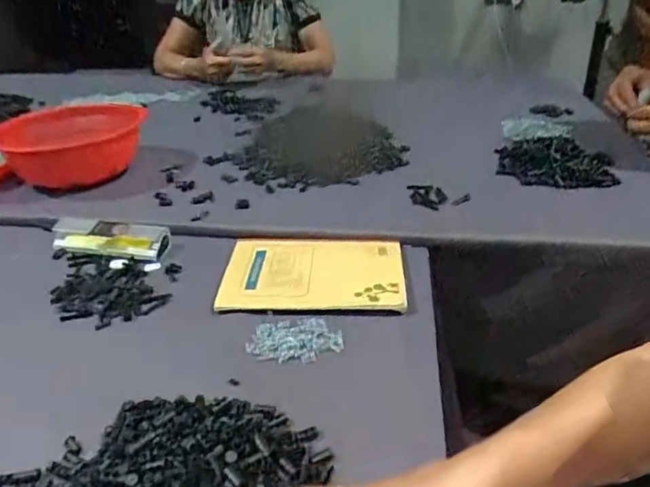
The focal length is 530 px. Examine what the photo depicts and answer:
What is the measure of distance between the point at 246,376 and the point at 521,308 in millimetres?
391

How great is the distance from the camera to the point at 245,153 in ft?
3.159

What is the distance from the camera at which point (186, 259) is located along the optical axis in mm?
673

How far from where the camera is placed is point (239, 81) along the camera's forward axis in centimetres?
132.6

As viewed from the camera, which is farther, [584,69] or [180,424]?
[584,69]

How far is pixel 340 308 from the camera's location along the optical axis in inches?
22.50

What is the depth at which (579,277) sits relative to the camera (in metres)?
0.665

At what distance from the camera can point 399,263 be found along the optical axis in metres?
0.636

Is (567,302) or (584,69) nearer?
(567,302)

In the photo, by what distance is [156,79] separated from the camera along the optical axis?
4.506ft

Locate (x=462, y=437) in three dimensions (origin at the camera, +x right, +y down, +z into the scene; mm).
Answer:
(173, 243, 663)

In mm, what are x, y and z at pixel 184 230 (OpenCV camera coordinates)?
(-195, -17, 732)

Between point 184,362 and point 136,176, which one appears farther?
point 136,176

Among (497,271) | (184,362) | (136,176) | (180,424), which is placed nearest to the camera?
(180,424)

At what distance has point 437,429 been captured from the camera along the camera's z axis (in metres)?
0.581

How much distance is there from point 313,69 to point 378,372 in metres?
1.002

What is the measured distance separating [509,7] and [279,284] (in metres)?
2.517

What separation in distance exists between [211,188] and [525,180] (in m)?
0.492

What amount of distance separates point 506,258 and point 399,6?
6.611 feet

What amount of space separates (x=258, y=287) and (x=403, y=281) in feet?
0.540

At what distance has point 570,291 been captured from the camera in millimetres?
666

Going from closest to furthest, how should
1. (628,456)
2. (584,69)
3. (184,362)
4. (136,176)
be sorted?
(628,456) → (184,362) → (136,176) → (584,69)

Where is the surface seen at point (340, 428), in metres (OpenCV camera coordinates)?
(0.016, 0.196, 0.560)
